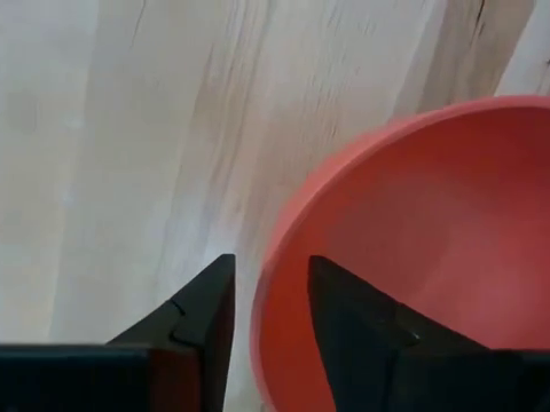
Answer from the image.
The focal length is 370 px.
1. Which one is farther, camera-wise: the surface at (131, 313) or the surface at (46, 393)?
the surface at (131, 313)
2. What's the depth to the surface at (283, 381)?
12.5 cm
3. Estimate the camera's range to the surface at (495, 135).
13.4 cm
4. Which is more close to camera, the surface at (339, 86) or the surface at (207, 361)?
the surface at (207, 361)
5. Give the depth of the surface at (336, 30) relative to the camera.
16.3 cm
